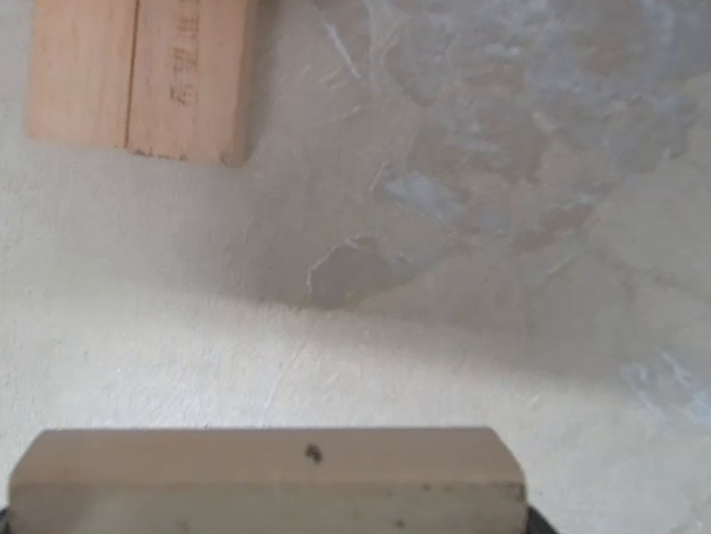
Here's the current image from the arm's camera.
Can you tell if the spot at pixel (211,152) is more than 6.9cm away from the camera? Answer: yes
If I drew a straight line from the spot at pixel (211,152) to the spot at pixel (315,340), how long would it be? Answer: roughly 5.0cm
How far away does the spot at pixel (53,396) sit from the point where this was shot? Answer: roughly 14.7cm
